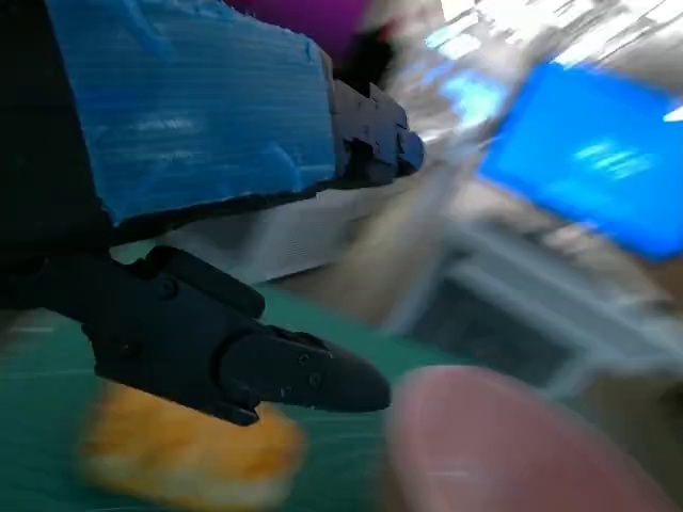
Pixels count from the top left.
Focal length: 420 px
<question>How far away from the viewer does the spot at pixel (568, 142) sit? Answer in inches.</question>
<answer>Around 44.7 inches.</answer>
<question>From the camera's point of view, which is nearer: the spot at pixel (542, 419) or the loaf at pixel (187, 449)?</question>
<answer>The loaf at pixel (187, 449).</answer>
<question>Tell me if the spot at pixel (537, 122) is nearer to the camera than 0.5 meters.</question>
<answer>No.</answer>
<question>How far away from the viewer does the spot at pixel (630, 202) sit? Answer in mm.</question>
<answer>Around 1120 millimeters.</answer>
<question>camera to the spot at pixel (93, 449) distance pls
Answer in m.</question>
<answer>Around 0.221 meters.</answer>
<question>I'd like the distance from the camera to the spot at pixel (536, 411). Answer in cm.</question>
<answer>Around 33.0 centimeters.</answer>
